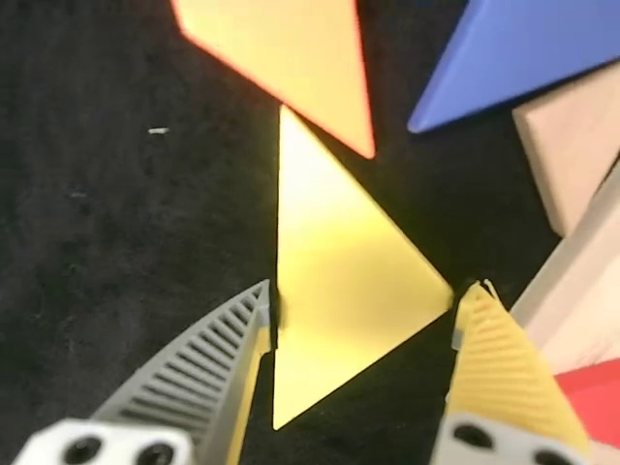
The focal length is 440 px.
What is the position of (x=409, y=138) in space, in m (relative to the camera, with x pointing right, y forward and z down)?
(0.026, 0.105, -0.021)

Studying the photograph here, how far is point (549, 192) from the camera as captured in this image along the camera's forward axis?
0.350 feet

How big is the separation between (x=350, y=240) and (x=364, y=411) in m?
0.063

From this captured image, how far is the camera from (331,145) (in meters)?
0.106

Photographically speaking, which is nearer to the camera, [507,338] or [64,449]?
[64,449]

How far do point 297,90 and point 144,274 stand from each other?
6.4cm

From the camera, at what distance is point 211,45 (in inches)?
3.68

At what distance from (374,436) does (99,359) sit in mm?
90

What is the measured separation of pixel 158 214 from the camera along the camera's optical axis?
0.370ft

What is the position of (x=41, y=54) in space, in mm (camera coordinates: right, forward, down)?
(-57, 97, -38)

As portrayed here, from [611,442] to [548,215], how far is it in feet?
0.264

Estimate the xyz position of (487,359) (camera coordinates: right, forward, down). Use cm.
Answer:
(4.0, 9.4, 2.8)

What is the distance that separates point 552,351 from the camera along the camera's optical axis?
0.420 feet

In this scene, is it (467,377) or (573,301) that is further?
(573,301)

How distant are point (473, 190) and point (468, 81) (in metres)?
0.028

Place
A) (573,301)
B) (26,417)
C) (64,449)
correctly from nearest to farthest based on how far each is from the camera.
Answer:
(64,449) < (573,301) < (26,417)

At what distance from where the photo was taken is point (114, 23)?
0.095 meters

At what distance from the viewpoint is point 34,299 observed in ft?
0.402

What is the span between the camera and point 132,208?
11.2 centimetres

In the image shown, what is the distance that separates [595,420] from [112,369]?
145 millimetres

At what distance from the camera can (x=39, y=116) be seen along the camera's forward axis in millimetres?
103

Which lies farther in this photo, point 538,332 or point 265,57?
point 538,332

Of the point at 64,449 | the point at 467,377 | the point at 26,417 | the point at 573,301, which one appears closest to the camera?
the point at 64,449
